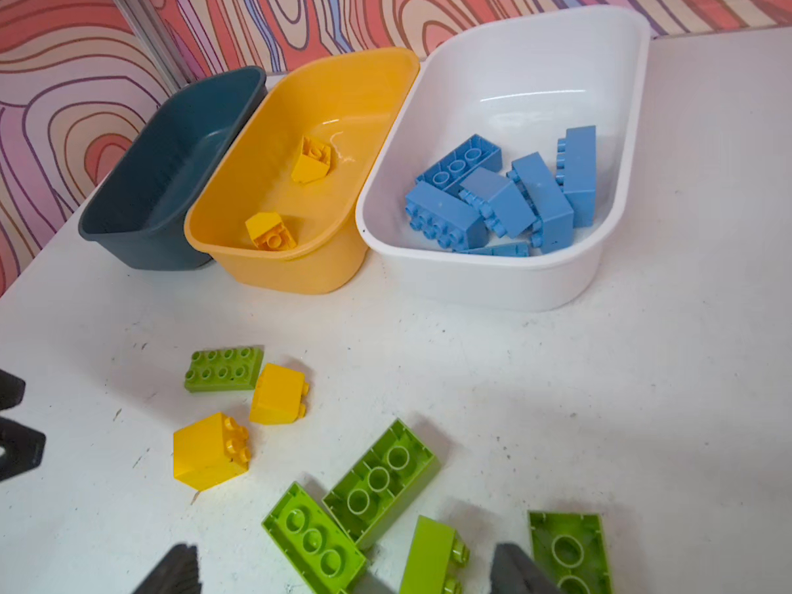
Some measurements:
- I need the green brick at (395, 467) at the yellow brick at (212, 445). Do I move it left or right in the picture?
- left
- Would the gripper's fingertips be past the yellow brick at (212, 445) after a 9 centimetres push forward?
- no
